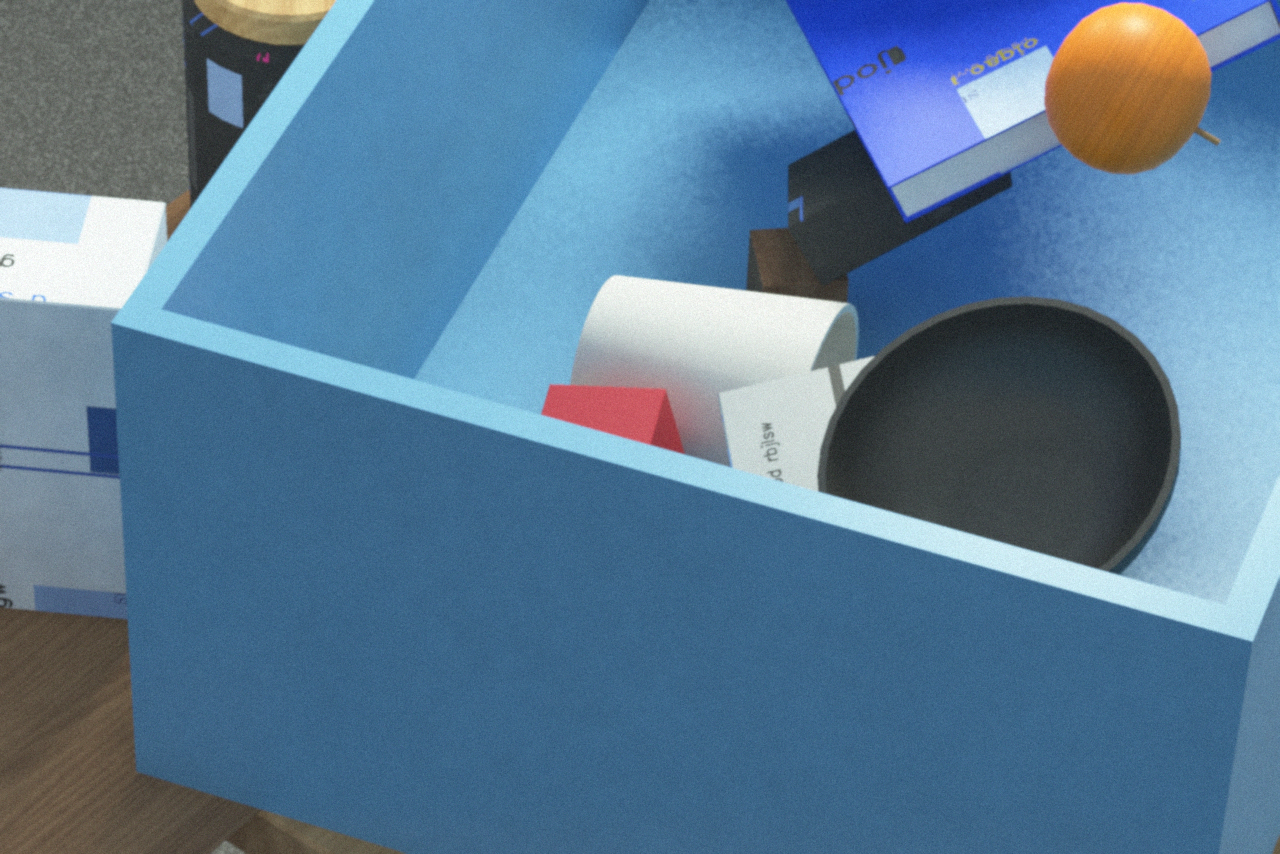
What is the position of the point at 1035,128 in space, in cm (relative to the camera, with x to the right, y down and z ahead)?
(15.0, -11.3, 189.2)

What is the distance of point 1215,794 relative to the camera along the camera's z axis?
5.367 ft

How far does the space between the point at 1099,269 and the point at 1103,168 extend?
206 millimetres

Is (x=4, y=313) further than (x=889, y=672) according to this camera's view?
Yes

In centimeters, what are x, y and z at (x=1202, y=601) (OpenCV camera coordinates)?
(18.1, 5.6, 159.9)

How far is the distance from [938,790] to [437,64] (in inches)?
15.37

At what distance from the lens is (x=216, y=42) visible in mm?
1957

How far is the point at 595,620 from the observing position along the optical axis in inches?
66.53

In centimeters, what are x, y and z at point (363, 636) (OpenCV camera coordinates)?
(-9.7, 7.3, 173.8)

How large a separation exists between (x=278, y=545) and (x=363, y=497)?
4.7 cm

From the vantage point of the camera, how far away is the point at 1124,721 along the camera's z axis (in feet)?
5.346

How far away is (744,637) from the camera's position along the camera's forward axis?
1669 millimetres

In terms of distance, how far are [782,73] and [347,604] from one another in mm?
491

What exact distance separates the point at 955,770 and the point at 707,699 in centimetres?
8.9

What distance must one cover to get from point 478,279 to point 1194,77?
34.5cm

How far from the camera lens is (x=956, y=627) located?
1.630 meters

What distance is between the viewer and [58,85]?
3627 millimetres

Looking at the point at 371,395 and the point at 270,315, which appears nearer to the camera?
the point at 371,395

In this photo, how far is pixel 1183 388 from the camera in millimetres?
1999

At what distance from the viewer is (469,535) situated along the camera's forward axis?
1686 millimetres

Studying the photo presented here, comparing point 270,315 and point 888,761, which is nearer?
point 888,761
